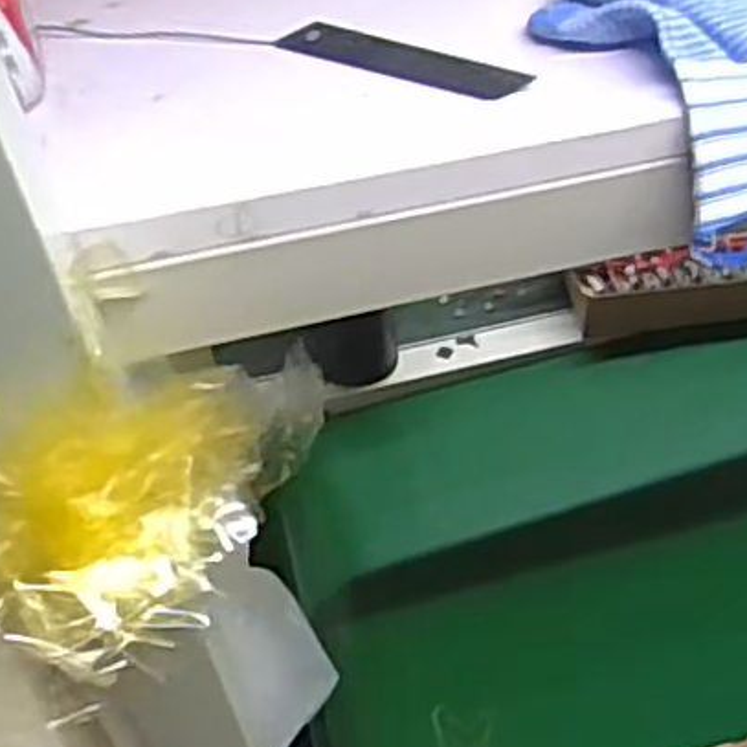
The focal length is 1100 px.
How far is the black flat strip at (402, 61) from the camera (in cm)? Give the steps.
Opposite edges: (287, 33), (521, 92)
Actual size ~ 8.9 cm
Size in pixels = sqrt((521 - 287)**2 + (92 - 33)**2) = 241 px
Depth = focal length * actual size / size in pixels = 1100 * 8.9 / 241 = 40.6 cm
